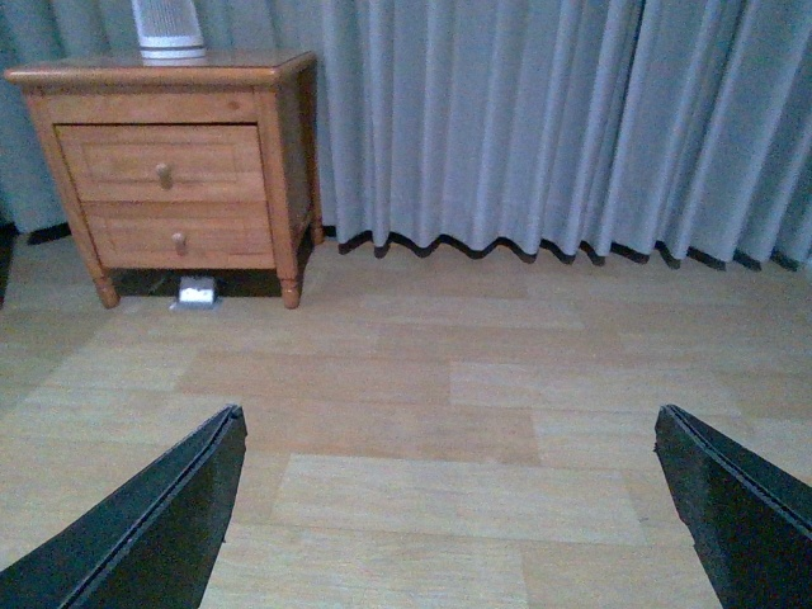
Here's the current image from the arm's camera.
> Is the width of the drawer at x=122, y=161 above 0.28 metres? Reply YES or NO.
NO
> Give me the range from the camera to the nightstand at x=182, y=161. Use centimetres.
94.7 centimetres
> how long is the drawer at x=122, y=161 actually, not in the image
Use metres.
0.367 metres
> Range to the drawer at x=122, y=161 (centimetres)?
94.8 centimetres
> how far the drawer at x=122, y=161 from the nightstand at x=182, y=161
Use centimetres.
11.4 centimetres
